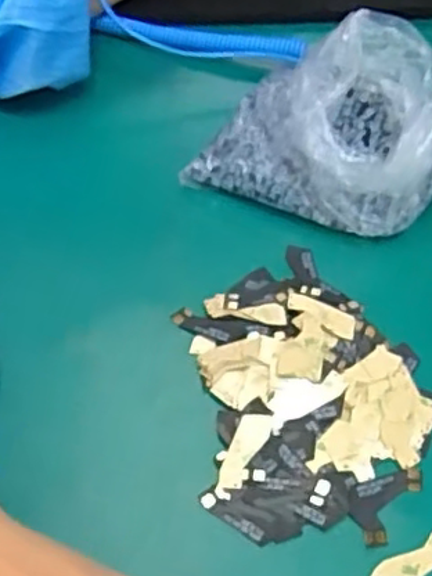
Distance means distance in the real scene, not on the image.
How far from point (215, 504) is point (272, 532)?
0.027m

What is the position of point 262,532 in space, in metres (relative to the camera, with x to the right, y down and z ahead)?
(0.020, 0.105, 0.332)

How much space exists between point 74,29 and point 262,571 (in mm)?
303

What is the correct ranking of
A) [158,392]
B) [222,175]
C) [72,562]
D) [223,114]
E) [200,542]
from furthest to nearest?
[223,114], [222,175], [158,392], [200,542], [72,562]

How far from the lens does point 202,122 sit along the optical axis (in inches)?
18.86

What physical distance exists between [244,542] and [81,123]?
26.7 cm

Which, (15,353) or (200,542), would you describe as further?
(15,353)

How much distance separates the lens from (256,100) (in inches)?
18.05

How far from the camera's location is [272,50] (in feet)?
1.622

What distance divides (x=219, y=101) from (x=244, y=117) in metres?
0.041

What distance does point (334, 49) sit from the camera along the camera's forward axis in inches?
18.42

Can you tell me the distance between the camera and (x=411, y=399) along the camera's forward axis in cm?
36.6

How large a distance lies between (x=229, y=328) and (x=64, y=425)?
0.301 feet

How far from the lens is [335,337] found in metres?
0.381

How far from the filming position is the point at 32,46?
1.431ft

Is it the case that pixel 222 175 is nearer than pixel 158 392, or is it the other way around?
pixel 158 392

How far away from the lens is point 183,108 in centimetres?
48.7

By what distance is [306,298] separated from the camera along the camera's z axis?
39.3cm

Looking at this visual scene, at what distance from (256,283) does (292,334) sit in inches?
1.53

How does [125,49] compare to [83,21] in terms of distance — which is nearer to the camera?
[83,21]

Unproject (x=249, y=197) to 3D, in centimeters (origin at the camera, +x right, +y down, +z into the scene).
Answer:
(1.9, -4.9, 43.7)

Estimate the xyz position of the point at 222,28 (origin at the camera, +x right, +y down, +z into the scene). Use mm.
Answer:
(4, -165, 515)

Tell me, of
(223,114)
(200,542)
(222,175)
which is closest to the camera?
(200,542)
